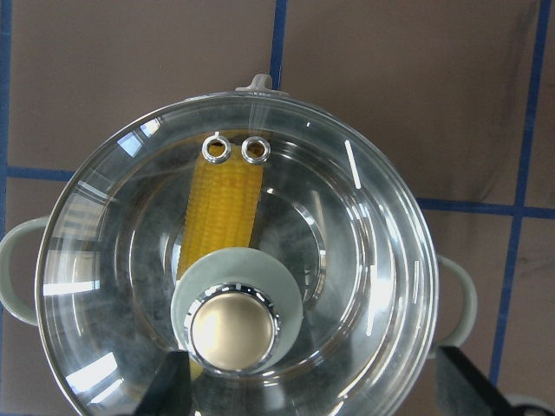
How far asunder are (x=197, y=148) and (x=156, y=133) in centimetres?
2.8

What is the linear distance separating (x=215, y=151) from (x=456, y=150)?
0.774 ft

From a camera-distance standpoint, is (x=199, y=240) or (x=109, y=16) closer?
(x=199, y=240)

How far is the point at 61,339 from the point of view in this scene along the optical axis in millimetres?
239

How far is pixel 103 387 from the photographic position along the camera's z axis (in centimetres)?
24.9

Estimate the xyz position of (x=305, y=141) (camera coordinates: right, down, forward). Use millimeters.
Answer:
(14, -39, 246)

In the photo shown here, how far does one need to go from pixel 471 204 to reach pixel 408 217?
6.71 inches

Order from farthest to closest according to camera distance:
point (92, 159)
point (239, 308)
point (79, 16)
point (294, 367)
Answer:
point (79, 16)
point (294, 367)
point (92, 159)
point (239, 308)

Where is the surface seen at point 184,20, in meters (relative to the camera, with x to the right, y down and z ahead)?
(-0.087, -0.163, 0.353)

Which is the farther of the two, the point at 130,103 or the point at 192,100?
the point at 130,103

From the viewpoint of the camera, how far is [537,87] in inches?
14.57

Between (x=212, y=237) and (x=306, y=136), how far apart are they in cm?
9.7

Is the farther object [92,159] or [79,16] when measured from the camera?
[79,16]

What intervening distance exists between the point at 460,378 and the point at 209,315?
0.105 m

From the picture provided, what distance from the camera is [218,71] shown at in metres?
0.358

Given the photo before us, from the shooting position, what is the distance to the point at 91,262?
0.254 m

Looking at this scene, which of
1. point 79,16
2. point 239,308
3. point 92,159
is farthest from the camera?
point 79,16

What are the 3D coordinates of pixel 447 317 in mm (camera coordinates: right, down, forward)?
(159, 109, 387)

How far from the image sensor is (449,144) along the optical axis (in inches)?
14.63

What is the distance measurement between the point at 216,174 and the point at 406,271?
139 mm

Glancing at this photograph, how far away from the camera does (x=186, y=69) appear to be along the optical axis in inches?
14.06

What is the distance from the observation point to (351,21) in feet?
1.174

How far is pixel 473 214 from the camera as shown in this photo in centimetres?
37.9
